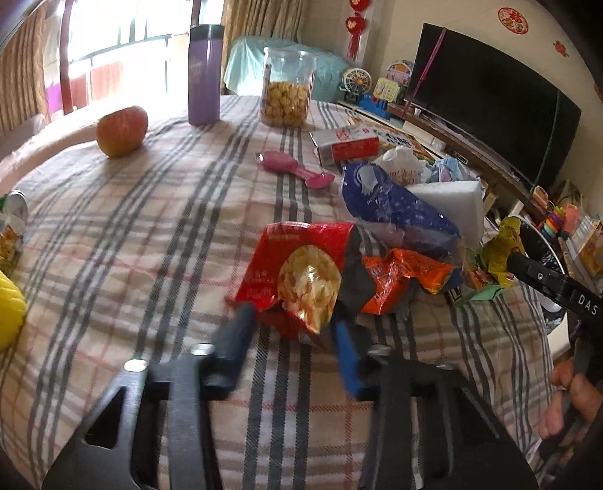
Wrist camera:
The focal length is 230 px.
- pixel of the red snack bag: [298, 264]
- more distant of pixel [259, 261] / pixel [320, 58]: pixel [320, 58]
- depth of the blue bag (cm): 15.7
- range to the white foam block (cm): 14.3
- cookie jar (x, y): [287, 94]
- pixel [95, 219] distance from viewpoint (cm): 16.9
